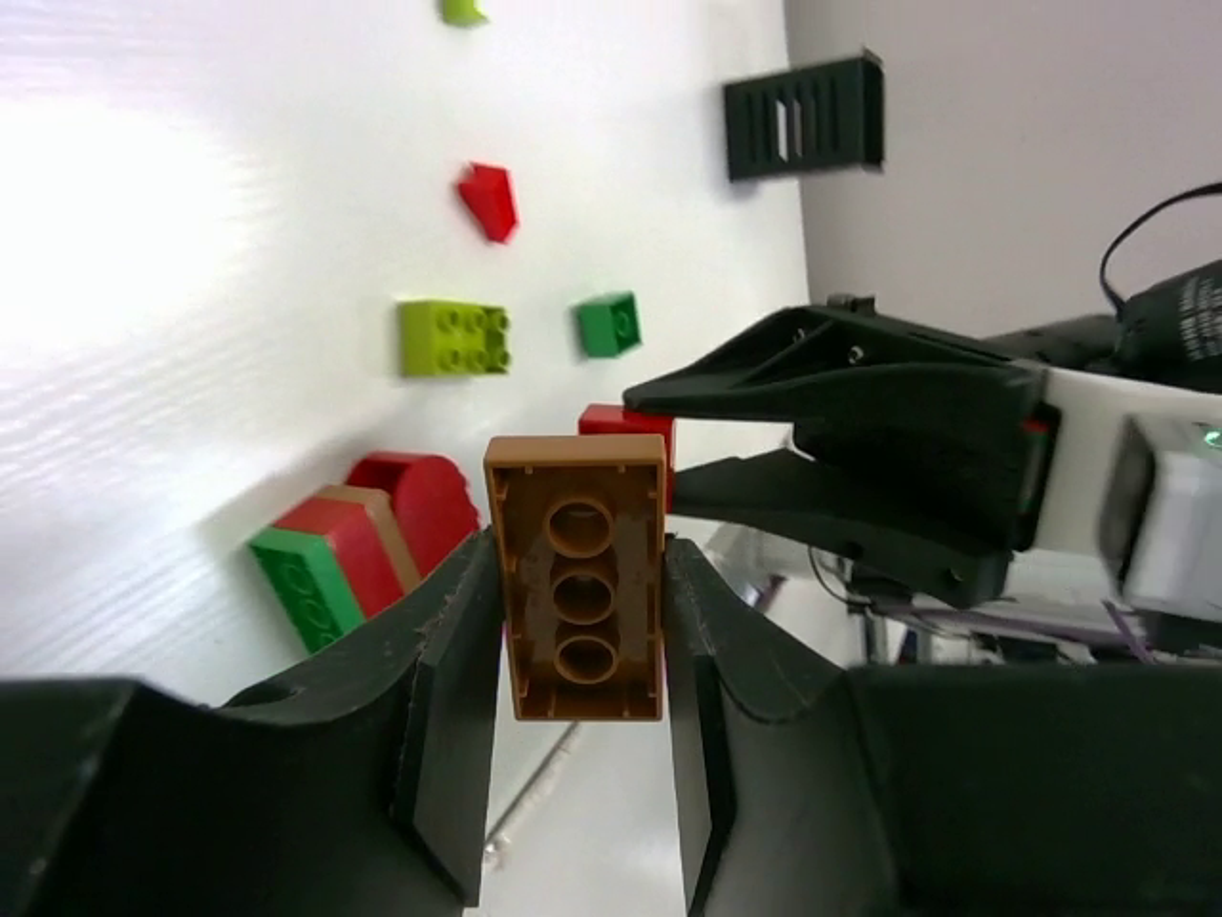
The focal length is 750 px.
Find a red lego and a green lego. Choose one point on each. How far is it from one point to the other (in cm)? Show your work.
Red lego: at (485, 190), depth ~ 33.5 cm
Green lego: at (608, 325), depth ~ 42.0 cm
Gap across the image ~ 7.1 cm
Depth gap = 42.0 - 33.5 = 8.5 cm
Total distance = sqrt(gap across the image**2 + depth gap**2) = sqrt(7.1**2 + 8.5**2) = 11.1 cm
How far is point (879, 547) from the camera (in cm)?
25.4
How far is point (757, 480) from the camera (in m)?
0.28
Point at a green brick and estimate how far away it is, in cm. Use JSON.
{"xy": [312, 587], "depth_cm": 25.5}
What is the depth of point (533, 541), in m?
0.14
